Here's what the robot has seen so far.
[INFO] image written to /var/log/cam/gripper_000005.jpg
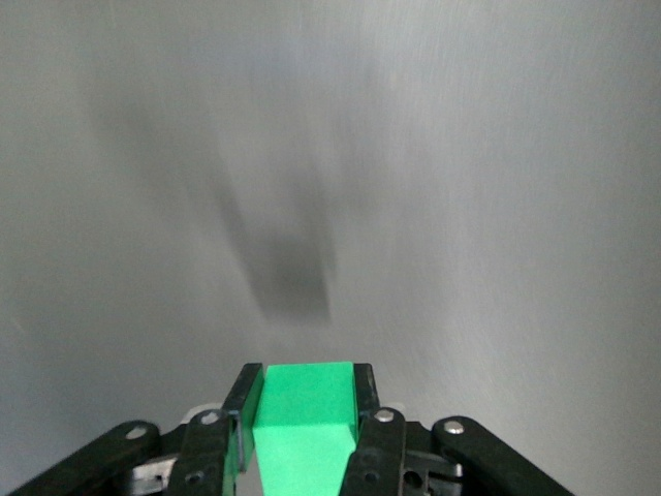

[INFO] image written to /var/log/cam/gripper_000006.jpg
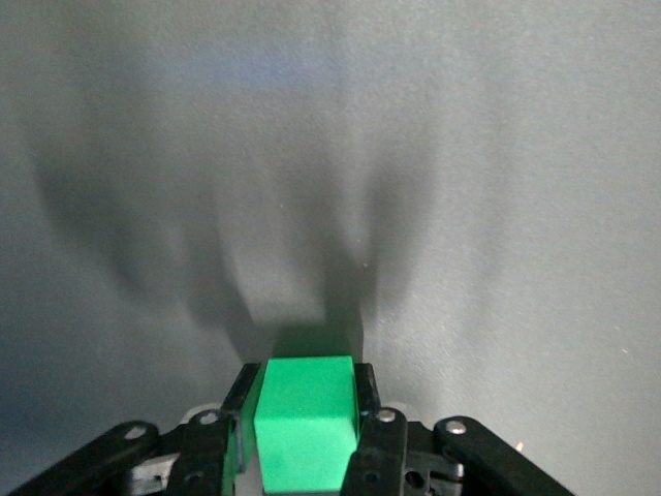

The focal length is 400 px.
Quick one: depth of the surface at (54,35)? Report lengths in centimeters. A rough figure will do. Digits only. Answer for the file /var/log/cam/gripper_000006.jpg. 13
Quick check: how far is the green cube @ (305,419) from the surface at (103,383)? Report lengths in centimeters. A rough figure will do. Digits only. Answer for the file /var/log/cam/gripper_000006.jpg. 11
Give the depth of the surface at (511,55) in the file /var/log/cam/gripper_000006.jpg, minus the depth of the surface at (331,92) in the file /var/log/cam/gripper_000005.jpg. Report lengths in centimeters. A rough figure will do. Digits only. -5
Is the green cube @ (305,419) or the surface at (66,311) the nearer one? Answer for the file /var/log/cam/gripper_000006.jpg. green cube @ (305,419)
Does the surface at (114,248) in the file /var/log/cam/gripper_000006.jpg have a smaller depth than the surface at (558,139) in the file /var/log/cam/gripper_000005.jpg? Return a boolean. true
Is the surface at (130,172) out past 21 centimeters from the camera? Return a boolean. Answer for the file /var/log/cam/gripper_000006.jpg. false
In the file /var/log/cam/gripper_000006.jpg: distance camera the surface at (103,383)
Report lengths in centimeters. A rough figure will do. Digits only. 18
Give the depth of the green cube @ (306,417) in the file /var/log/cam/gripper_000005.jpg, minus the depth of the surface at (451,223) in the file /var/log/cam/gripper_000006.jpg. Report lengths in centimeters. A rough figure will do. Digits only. -2
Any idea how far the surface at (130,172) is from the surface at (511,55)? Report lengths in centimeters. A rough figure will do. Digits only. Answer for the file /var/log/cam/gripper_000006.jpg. 14
